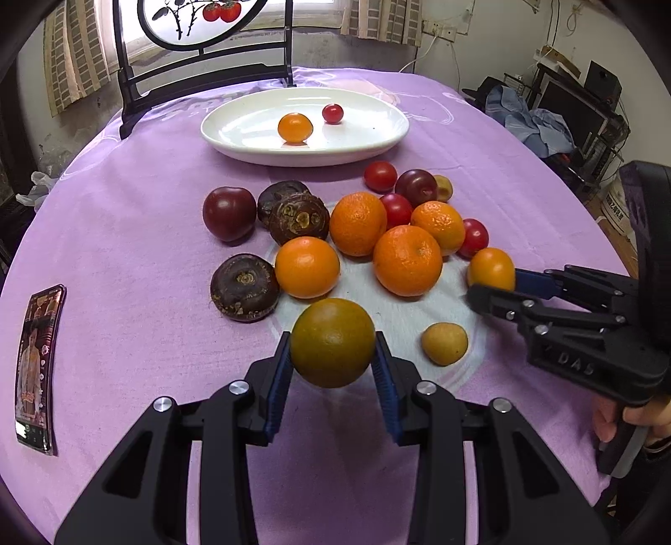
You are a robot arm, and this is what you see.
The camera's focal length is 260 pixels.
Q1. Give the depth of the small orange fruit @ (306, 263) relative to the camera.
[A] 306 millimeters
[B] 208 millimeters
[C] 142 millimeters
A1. C

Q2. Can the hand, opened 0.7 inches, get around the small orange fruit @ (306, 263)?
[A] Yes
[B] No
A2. B

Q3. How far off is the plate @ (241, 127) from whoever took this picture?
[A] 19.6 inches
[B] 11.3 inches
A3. B

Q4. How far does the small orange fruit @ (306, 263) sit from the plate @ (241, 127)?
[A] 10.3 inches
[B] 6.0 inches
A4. A

